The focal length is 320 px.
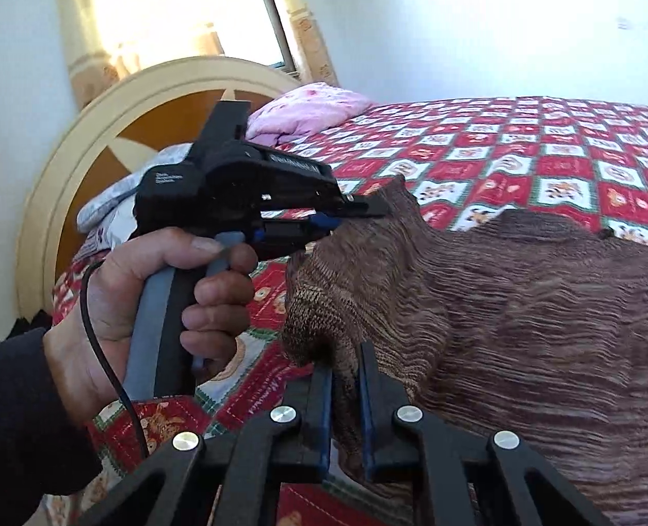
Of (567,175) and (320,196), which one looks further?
(567,175)

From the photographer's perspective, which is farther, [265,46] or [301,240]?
[265,46]

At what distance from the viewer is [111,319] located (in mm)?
151

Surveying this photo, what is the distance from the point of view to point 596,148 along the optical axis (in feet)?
1.27

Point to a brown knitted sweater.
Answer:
(570, 327)

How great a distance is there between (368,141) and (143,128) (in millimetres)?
906

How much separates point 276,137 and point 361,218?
1.05m

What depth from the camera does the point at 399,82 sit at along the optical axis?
1.97 metres

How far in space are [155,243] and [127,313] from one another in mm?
44

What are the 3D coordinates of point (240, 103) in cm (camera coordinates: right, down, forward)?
(-6.6, -12.3, 21.7)

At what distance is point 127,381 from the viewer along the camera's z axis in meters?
0.14

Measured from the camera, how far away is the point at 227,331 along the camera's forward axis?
174mm

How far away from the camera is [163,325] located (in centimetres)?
15.2

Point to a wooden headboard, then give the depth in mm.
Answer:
(95, 147), 902 mm

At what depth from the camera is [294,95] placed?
1.29m

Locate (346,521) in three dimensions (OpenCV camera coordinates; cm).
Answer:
(1.0, 13.6, 12.5)

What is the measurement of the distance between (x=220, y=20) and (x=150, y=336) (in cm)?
174.0

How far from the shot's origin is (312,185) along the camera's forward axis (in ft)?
0.64

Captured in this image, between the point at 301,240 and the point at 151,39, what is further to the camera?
the point at 151,39
